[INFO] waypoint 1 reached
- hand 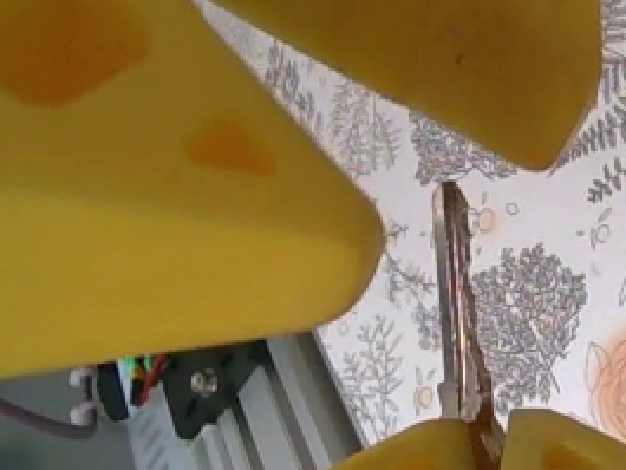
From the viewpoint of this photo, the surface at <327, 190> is 0.066 metres away.
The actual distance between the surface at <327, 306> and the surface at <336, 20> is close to 0.050 metres.
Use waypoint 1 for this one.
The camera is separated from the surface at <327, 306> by 0.070 metres.
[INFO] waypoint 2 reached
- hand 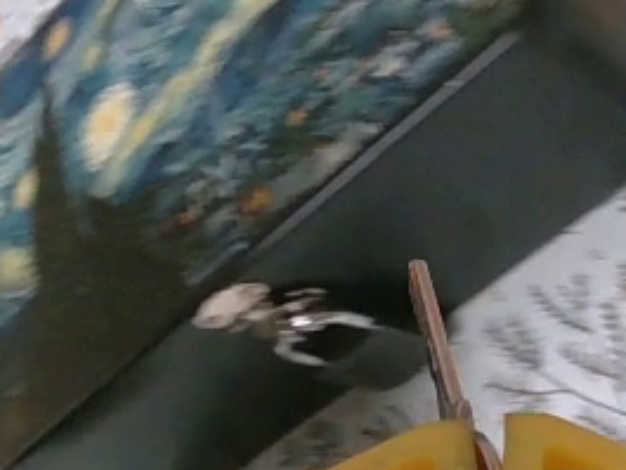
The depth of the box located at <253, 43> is 0.272 metres.
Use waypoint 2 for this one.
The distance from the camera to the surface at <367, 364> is 0.293 metres.
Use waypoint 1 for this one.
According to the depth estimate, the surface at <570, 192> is 0.328 metres from the camera.
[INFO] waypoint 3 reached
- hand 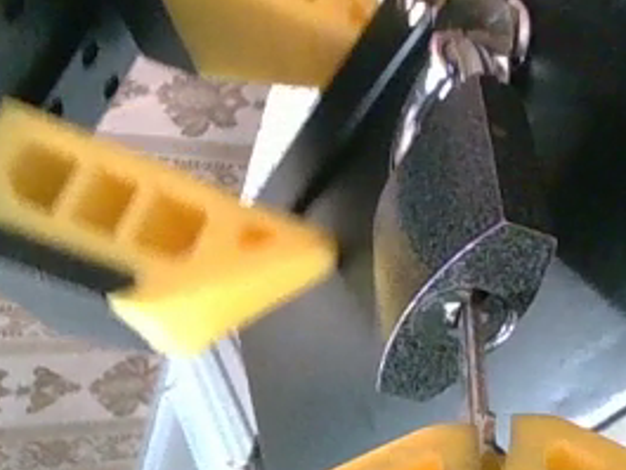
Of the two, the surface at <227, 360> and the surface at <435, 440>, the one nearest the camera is the surface at <435, 440>.
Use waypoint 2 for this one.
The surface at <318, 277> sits 0.260 metres from the camera.
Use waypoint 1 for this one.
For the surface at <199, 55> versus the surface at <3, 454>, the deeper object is the surface at <3, 454>.
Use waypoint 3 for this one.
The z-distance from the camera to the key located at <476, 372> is 0.101 metres.
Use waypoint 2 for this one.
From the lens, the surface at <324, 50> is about 0.246 metres away.
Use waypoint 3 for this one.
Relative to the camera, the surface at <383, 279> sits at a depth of 0.115 metres.
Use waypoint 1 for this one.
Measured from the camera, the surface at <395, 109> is 0.420 metres away.
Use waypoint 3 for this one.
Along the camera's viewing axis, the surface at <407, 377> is 0.114 metres out.
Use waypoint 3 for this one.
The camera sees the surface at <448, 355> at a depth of 0.111 metres.
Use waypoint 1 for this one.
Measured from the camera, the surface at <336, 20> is 0.109 metres away.
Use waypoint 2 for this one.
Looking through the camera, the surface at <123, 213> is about 0.301 metres away.
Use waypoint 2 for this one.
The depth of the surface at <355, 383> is 0.311 metres.
